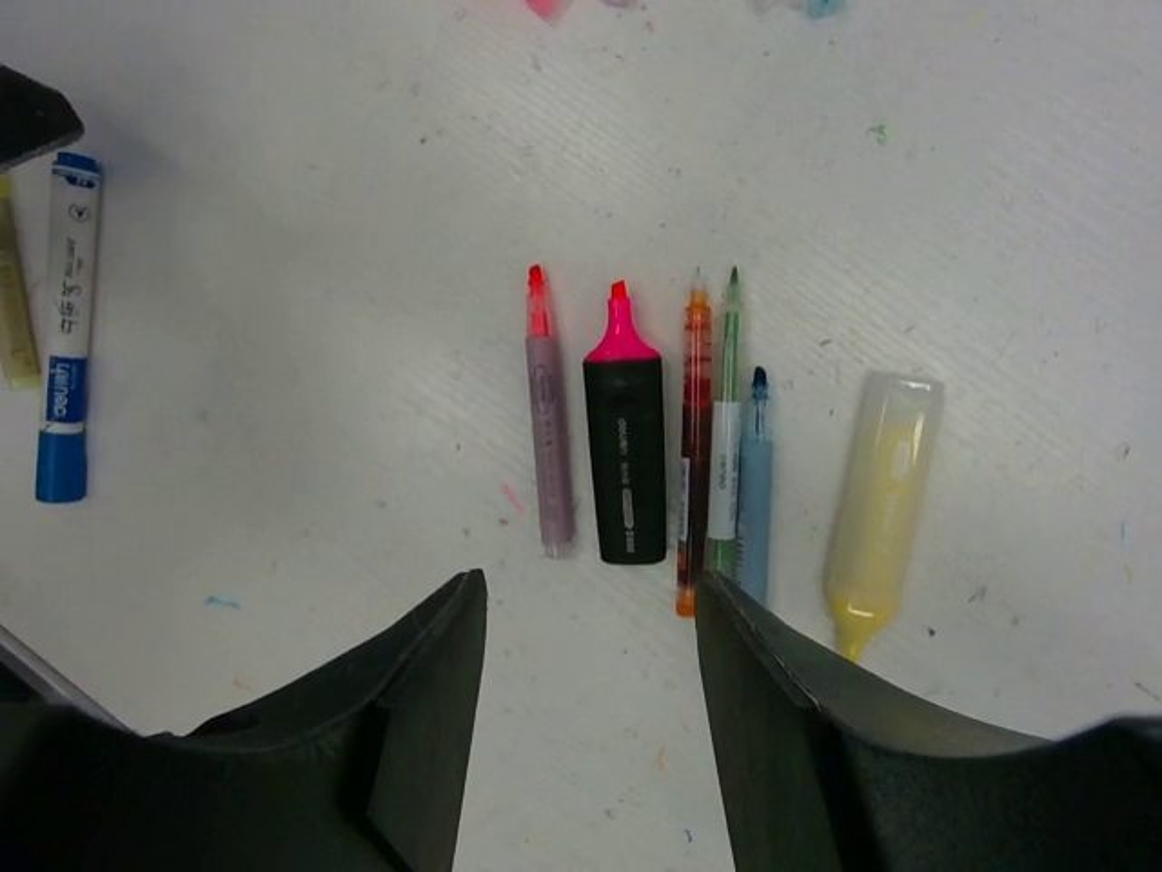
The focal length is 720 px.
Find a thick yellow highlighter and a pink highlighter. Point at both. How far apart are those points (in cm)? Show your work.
Thick yellow highlighter: at (877, 518), depth ≈ 24.2 cm
Pink highlighter: at (623, 367), depth ≈ 24.1 cm
Difference across the image ≈ 10.0 cm
Depth difference = 24.2 - 24.1 = 0.1 cm
Distance = √(difference across the image² + depth difference²) = √(10.0² + 0.1²) = 10.0 cm
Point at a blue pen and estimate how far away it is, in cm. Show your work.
Location: (62, 462)
Edge pixels: (60, 503), (76, 154)
Size in pixels = √((76 - 60)² + (503 - 154)²) = 349 px
Physical size ≈ 14.3 cm
Distance from the camera = focal length · physical size / size in pixels = 720 · 14.3 / 349 = 29.5 cm
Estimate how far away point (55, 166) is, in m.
0.278
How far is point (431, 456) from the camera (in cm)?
27.5
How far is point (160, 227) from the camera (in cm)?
28.5
